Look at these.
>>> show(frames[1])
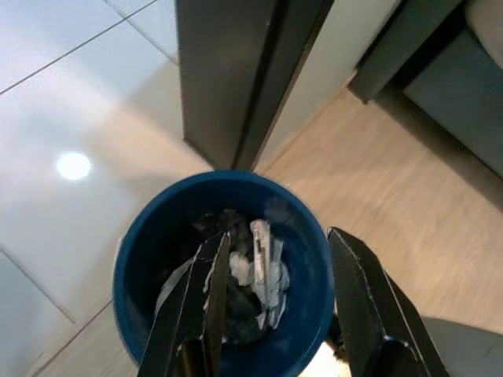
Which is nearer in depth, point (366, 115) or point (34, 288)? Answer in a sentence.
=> That's point (34, 288).
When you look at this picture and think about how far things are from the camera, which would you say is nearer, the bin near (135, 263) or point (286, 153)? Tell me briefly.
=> Looks like the bin near (135, 263).
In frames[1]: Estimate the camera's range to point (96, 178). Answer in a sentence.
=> I'd say 680 mm.
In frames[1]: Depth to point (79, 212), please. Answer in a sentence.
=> It's roughly 648 mm from the lens.
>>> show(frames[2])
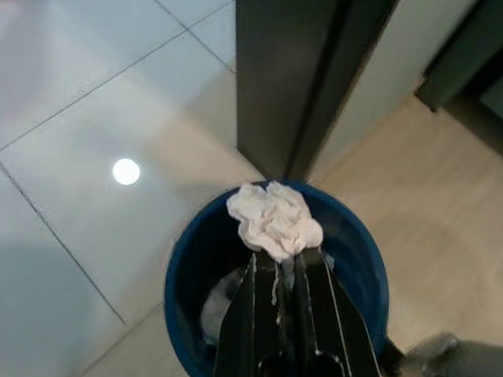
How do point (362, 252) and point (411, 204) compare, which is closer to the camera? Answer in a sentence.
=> I'd say point (362, 252).
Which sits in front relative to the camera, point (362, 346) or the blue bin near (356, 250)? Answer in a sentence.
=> Pretty sure it's point (362, 346).
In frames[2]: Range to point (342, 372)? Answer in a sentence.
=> It's 64 mm away.
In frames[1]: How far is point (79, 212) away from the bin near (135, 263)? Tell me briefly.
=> Best guess: 334 mm.
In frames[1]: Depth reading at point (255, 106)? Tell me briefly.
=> Depth: 414 mm.
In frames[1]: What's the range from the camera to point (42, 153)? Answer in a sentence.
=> It's roughly 673 mm from the lens.
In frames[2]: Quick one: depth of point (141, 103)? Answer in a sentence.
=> It's roughly 840 mm from the lens.
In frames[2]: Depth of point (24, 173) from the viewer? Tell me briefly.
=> 768 mm from the camera.
